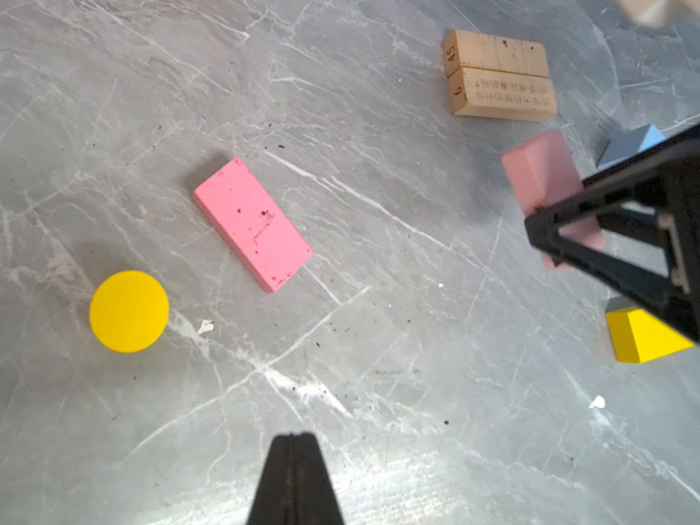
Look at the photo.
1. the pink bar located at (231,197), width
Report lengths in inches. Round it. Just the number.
1
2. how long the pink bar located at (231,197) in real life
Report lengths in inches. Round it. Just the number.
2
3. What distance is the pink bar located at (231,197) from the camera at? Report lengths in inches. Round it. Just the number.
8
